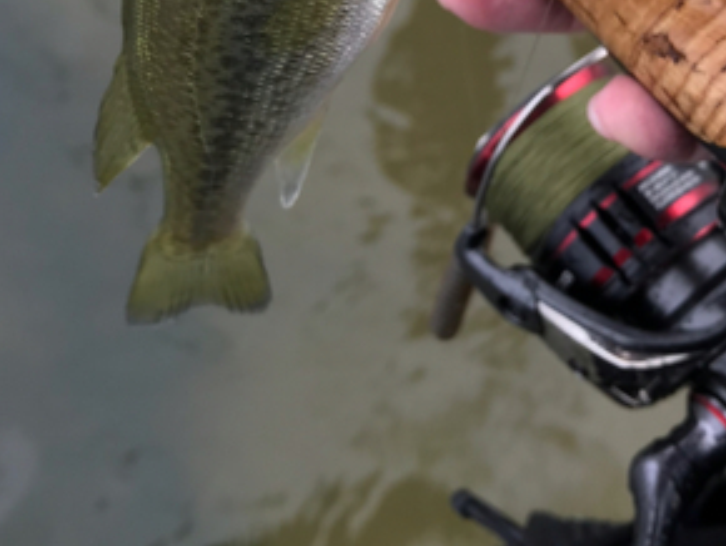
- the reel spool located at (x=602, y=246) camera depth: 0.25 metres
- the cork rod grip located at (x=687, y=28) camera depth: 0.19 metres
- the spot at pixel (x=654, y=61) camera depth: 0.19 metres
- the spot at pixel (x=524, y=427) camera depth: 0.34 metres
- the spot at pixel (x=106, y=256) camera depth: 0.33 metres
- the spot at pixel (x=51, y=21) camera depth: 0.34 metres
